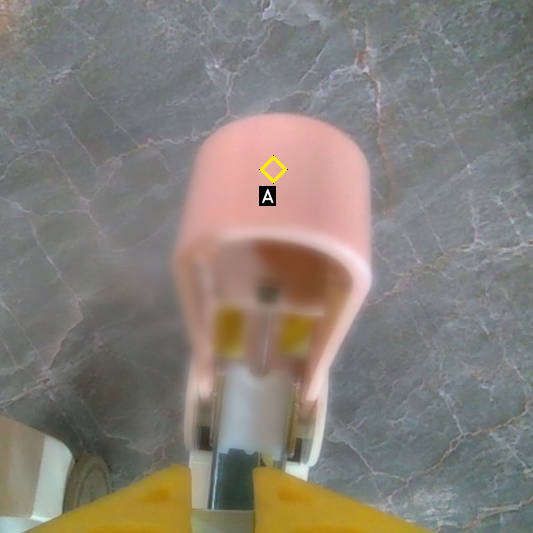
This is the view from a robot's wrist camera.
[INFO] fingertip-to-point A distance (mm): 65
